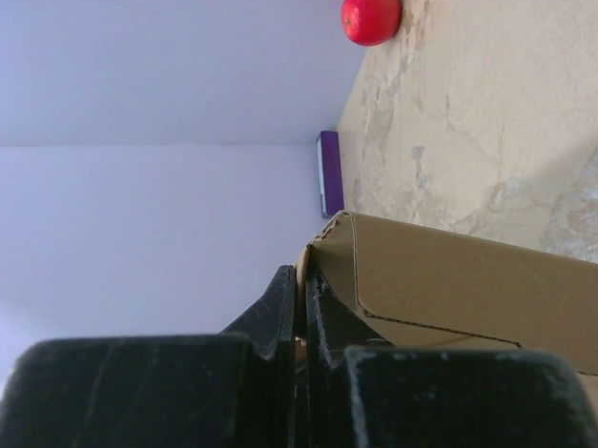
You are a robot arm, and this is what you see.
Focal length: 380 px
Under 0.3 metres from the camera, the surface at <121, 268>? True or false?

False.

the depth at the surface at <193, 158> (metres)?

Around 0.848 metres.

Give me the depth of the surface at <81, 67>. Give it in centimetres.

The camera is 61.7 centimetres from the surface at <81, 67>.

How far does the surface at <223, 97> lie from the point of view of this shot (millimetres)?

Around 719 millimetres.

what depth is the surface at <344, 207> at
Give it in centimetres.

Looks like 80.6 centimetres.

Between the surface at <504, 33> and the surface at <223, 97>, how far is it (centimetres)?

About 52.5 centimetres.

